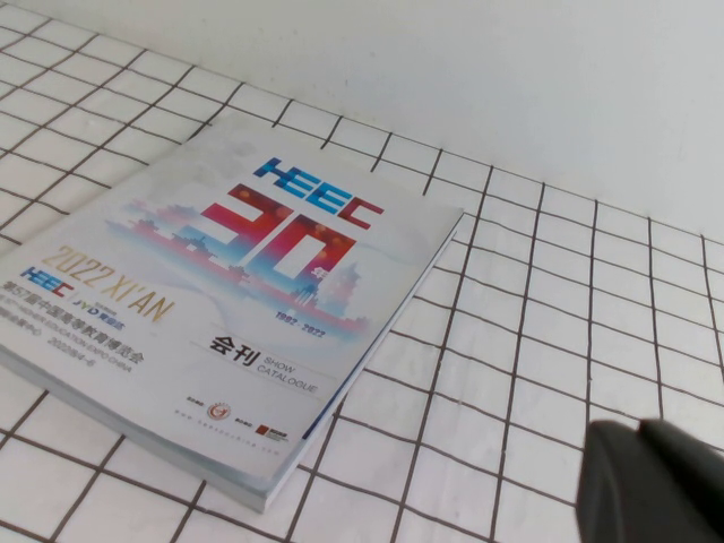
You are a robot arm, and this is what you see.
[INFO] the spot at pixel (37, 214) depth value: 18.5in
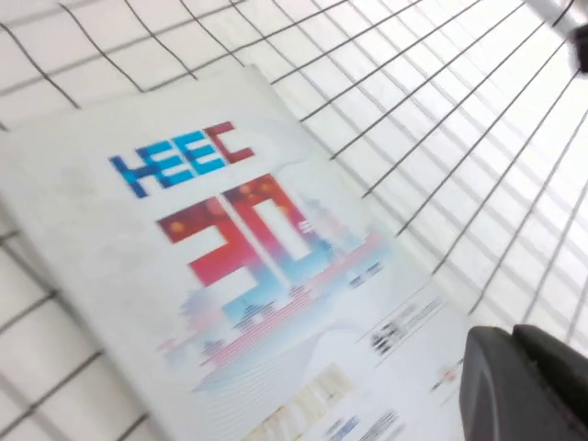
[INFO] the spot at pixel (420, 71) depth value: 23.9in
